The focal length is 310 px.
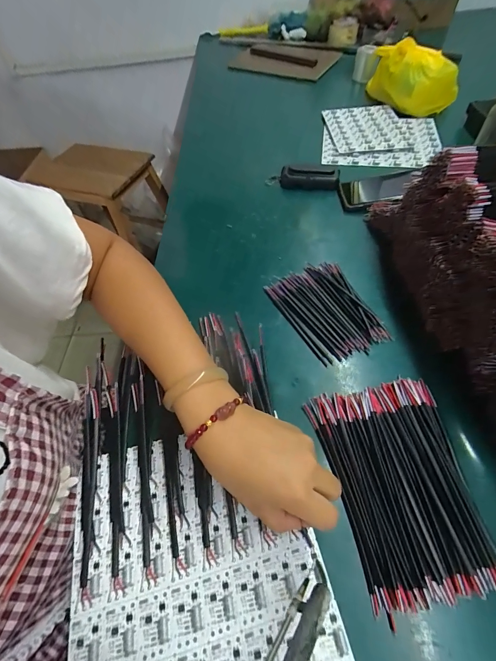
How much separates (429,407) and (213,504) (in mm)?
239

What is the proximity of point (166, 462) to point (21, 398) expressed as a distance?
159 mm

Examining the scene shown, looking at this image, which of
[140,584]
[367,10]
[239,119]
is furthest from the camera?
[239,119]

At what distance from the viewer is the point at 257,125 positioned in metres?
1.069

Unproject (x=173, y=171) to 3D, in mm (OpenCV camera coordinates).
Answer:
(-345, -738, 1422)

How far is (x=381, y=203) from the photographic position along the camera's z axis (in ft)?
1.556

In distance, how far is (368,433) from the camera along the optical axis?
12.12 inches

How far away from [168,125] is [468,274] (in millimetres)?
1366

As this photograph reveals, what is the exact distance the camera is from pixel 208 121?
118.7 centimetres

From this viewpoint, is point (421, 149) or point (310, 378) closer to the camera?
point (310, 378)

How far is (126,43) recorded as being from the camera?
964mm

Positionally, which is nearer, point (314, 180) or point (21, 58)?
point (314, 180)

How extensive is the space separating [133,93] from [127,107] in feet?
0.267

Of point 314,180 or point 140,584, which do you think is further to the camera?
point 314,180

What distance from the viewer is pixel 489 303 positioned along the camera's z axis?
0.291m

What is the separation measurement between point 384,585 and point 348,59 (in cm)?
110.5

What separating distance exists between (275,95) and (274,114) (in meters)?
0.081

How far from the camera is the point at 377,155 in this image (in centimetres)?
59.6

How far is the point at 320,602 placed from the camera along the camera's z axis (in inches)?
7.91

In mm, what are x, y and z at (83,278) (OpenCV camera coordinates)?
(-146, -46, 273)

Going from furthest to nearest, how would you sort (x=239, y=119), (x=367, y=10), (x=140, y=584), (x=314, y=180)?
(x=239, y=119)
(x=367, y=10)
(x=314, y=180)
(x=140, y=584)

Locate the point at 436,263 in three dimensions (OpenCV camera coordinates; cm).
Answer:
(21.6, -7.7, 34.7)

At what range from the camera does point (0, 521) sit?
156 mm
